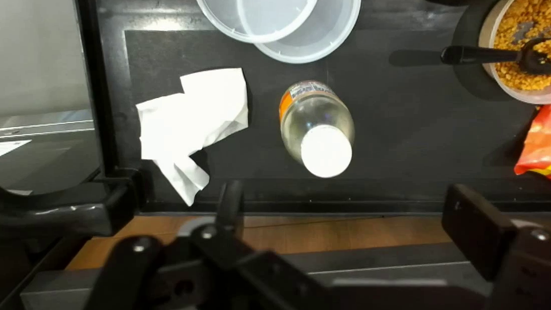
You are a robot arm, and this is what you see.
Let me know the depth of pixel (22, 68). 119.8 centimeters
Which of pixel (533, 294) or pixel (137, 172) is the shorter distance from the camera? pixel (533, 294)
Is the gap between the camera and the worktop located at (402, 144) smaller than 30 centimeters? Yes or no? no
